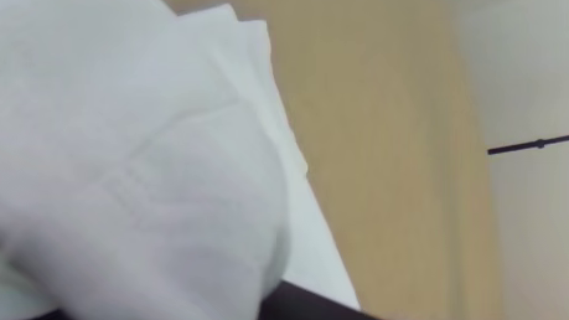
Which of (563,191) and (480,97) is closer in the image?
(563,191)

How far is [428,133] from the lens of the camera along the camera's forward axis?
491 millimetres

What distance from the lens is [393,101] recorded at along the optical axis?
1.429 ft

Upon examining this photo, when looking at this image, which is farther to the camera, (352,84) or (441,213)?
(441,213)

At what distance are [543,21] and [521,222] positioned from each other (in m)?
0.897

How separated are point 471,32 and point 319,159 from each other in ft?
5.864

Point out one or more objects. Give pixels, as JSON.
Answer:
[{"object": "t-shirt", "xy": [88, 113]}]

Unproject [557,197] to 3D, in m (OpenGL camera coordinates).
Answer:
(1.251, -0.166, -1.649)

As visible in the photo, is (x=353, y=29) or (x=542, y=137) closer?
(x=353, y=29)

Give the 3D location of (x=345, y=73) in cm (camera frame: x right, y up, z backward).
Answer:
(5.6, 7.6, -37.6)

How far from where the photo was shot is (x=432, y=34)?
569 mm

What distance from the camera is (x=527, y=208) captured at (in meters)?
1.751

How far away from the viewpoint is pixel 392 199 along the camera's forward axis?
15.89 inches

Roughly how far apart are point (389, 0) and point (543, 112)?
1598 mm

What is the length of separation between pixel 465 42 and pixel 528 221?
34.03 inches

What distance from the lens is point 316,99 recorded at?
0.337 meters

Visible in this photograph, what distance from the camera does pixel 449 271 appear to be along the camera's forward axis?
19.45 inches

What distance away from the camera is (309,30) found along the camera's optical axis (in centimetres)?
34.7
